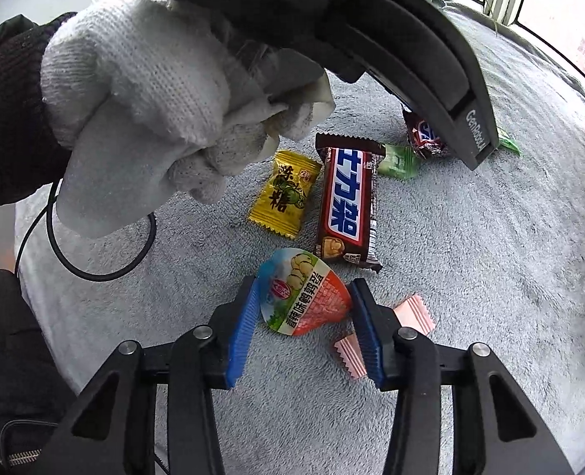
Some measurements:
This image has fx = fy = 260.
In this picture, how far from the camera is the spot at pixel <498, 335>? Answer: The z-distance from the camera to the spot at pixel <498, 335> is 10.4 cm.
Does the spot at pixel <453, 356> lie farther from the camera than the spot at pixel <260, 143>? Answer yes or no. Answer: no
How much is the distance from the spot at pixel <373, 414> to the spot at pixel <439, 85>? Answer: Measured in 3D, the distance from the spot at pixel <373, 414> to the spot at pixel <439, 85> is 13.8 cm.
